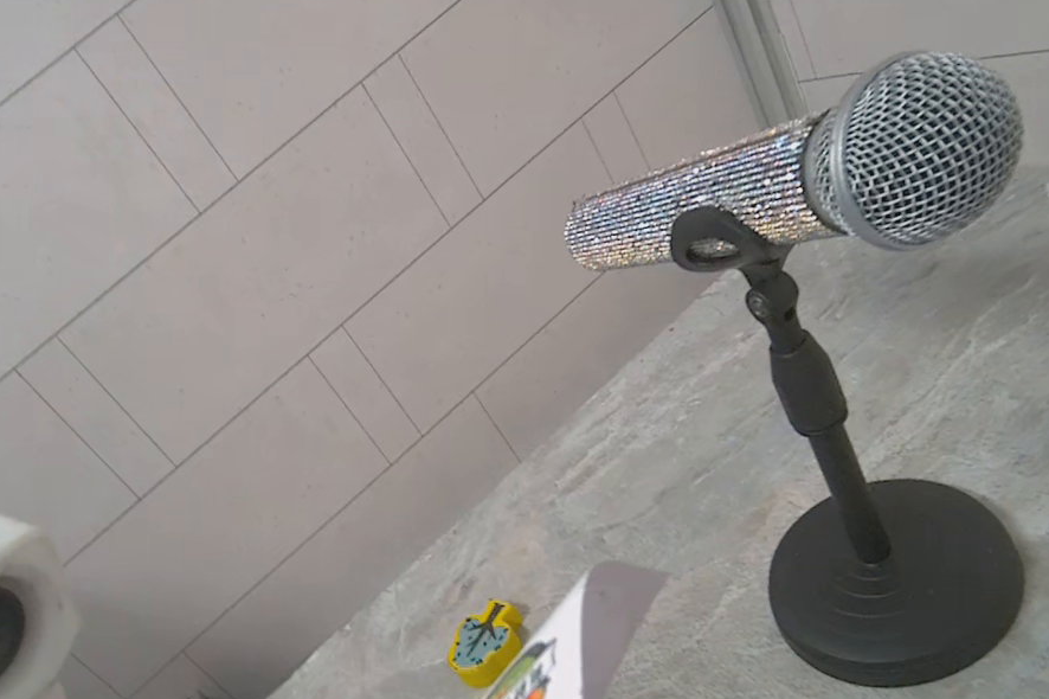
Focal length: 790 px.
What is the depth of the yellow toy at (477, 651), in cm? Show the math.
Physical size ≈ 5.6 cm
Edge pixels: (458, 676), (514, 607)
Apparent size = √((514 − 458)² + (676 − 607)²) = 89 px
Distance = focal length × physical size / apparent size = 790 × 5.6 / 89 = 49.7 cm
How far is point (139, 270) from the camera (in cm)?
60.1
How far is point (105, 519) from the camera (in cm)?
64.1
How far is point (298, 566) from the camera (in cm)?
71.1
